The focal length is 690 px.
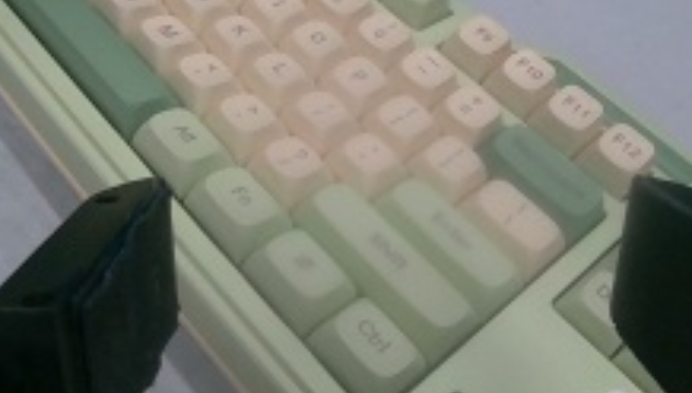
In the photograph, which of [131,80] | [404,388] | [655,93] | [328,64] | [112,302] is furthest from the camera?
[655,93]

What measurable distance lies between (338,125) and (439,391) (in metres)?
0.076

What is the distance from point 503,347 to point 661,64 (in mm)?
208

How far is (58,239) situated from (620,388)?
0.445 ft

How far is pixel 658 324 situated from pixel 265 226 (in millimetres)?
95

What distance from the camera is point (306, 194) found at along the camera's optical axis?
174 mm

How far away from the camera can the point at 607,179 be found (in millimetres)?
201

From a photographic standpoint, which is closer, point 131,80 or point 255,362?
point 255,362

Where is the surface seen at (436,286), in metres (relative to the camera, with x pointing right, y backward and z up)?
(0.021, -0.164, -0.021)

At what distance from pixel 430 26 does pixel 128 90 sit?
104mm

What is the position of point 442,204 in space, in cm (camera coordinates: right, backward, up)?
(2.5, -18.0, -0.2)

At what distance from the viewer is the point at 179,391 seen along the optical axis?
16.2 cm

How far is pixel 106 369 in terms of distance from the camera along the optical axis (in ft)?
0.240

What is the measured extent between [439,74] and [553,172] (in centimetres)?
4.5

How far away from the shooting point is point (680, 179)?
21.2cm

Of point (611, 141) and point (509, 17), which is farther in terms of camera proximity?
point (509, 17)

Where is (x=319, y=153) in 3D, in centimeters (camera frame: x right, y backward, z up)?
(-0.7, -18.7, 1.2)

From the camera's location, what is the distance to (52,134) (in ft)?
0.607

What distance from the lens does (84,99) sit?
0.185 metres

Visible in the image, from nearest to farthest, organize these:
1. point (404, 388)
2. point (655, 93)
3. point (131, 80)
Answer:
point (404, 388) < point (131, 80) < point (655, 93)

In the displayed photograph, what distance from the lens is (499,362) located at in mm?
161

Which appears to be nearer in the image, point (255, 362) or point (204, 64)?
point (255, 362)

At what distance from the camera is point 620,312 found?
99mm
